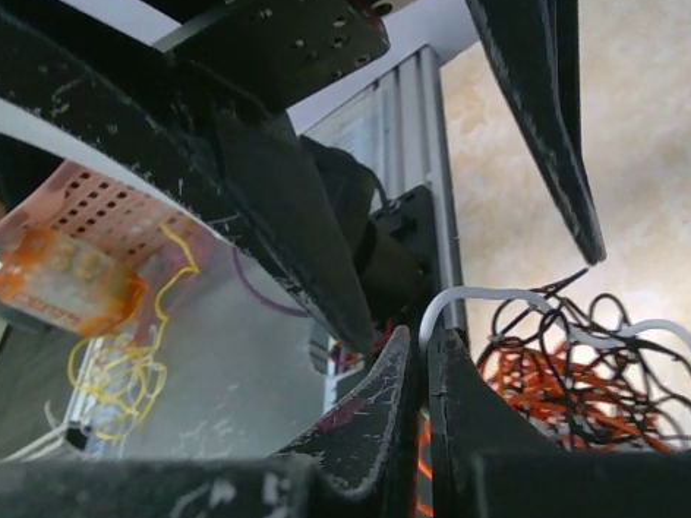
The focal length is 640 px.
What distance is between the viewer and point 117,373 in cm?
78.6

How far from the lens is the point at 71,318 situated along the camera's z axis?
819 millimetres

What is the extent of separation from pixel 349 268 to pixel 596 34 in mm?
409

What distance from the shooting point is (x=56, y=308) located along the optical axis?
0.81 m

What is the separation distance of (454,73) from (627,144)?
244 millimetres

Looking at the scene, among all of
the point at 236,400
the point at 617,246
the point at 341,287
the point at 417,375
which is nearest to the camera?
the point at 417,375

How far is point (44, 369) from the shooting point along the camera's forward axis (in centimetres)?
336.6

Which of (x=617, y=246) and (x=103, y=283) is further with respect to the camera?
(x=103, y=283)

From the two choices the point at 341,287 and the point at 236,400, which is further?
the point at 236,400

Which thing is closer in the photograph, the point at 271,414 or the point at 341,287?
the point at 341,287

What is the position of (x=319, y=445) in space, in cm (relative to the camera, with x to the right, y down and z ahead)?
(-0.3, 2.3, 8.1)

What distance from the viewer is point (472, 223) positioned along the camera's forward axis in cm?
49.1

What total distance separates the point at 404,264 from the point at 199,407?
0.28 m

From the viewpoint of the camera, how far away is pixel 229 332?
66.1 cm

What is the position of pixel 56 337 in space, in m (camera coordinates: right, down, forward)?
(-1.452, 0.399, 3.503)

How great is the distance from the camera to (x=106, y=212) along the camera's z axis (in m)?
0.83

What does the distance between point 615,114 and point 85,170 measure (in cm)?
59.7

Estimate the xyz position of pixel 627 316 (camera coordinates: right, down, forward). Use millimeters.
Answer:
(160, 33, 339)

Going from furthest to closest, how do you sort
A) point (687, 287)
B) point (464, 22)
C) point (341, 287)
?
point (464, 22)
point (687, 287)
point (341, 287)

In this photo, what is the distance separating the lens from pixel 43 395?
3212 mm

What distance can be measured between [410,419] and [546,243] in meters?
0.36

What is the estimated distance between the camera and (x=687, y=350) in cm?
31.6

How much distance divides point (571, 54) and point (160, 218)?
0.75 metres
